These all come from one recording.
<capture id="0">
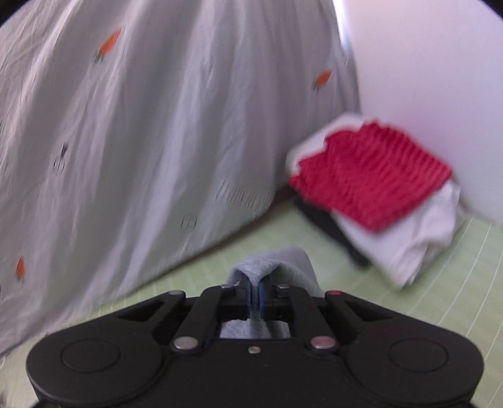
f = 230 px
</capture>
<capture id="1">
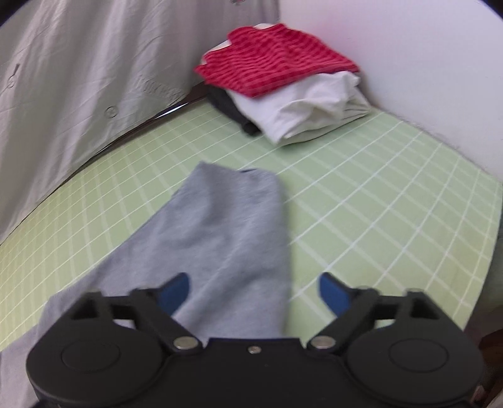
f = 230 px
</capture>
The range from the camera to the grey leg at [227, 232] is 9.9 inches.
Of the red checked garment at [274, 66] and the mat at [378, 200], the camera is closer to the mat.
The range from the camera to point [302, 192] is 11.2 inches.
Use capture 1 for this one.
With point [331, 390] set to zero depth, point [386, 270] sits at 6.5 inches.
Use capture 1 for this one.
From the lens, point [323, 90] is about 12.5 inches away.
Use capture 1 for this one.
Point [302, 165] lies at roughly 12.4 inches from the camera.
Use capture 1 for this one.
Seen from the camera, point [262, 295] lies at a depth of 8.1 inches.
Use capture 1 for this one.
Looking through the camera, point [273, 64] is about 12.1 inches away.
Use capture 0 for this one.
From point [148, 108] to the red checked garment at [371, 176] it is 14.7 inches.
